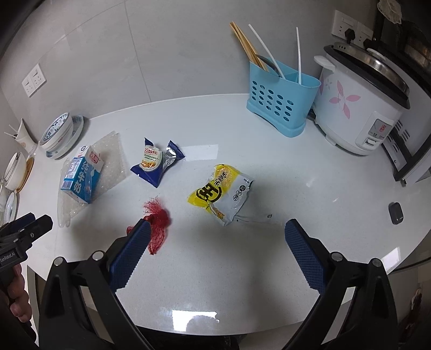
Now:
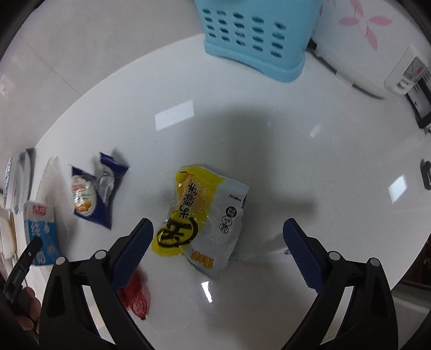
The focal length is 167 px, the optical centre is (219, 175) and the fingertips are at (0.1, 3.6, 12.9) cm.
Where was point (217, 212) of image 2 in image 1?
[234, 188]
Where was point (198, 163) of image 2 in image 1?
[229, 166]
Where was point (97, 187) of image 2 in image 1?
[162, 158]
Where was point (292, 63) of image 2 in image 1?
[294, 125]
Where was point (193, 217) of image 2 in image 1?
[221, 187]
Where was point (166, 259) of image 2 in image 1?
[195, 208]
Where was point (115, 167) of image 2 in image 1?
[178, 152]
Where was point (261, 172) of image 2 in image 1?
[262, 178]
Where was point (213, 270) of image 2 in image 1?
[222, 221]
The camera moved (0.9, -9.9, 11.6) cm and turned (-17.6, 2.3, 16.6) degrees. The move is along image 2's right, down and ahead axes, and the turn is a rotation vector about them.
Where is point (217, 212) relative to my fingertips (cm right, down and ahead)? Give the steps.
Same point in image 1: (234, 188)
Lens distortion: small
Without the rotation = (234, 188) rotated by (17.6, -2.3, -16.6) degrees = (223, 133)
Shift in y = 133 − 212 = -79 px
Pixels from centre = 133 − 175 = -42 px
Depth = (focal length × move down − pixels from centre × move ahead) / shift = (167 × (-9.9) − (-42) × 11.6) / (-79) = (-1653.3 − (-487.2)) / (-79) = -1166.1 / (-79) = 14.8 cm
Right of the camera = (x − centre x) × depth / focal length = (217 − 219) × 14.8 / 167 = -0.2 cm
Down from the camera = (y − centre y) × depth / focal length = (212 − 175) × 14.8 / 167 = 3.3 cm
From the fingertips = (right, down, depth) − fingertips = (-0.2, 3.3, 14.8) − (0.1, 3.6, 12.9) = (-0.3, -0.3, 1.9) cm
Would closing now pinch that exact spot? no
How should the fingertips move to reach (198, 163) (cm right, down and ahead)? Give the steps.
Same point in image 1: (229, 166)
Lens distortion: small
Without the rotation = (229, 166) rotated by (17.6, -2.3, -16.6) degrees = (212, 111)
Shift in y = 111 − 163 = -52 px
Pixels from centre = 111 − 175 = -64 px
Depth = (focal length × move down − pixels from centre × move ahead) / shift = (167 × (-9.9) − (-64) × 11.6) / (-52) = (-1653.3 − (-742.4)) / (-52) = -910.9 / (-52) = 17.5 cm
Right of the camera = (x − centre x) × depth / focal length = (198 − 219) × 17.5 / 167 = -2.2 cm
Down from the camera = (y − centre y) × depth / focal length = (163 − 175) × 17.5 / 167 = -1.3 cm
From the fingertips = (right, down, depth) − fingertips = (-2.2, -1.3, 17.5) − (0.1, 3.6, 12.9) = (-2.3, -4.9, 4.6) cm
Would closing now pinch that exact spot? no
